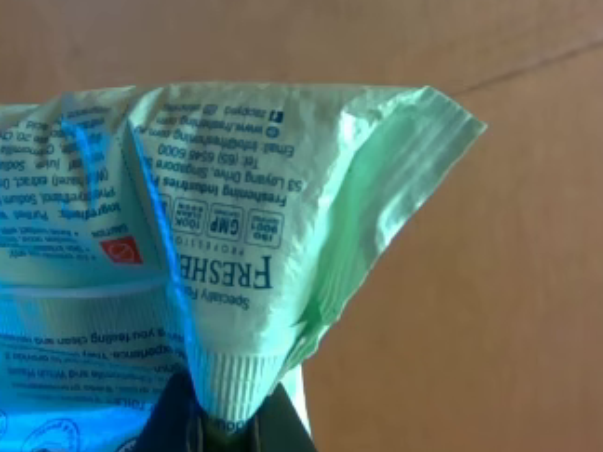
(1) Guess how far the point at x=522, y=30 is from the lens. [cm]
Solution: 22.6 cm
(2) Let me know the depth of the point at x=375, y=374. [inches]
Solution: 12.4 in
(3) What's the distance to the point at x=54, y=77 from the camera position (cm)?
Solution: 20.0 cm
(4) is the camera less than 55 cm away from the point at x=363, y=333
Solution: Yes
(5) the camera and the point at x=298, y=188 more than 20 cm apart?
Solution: No
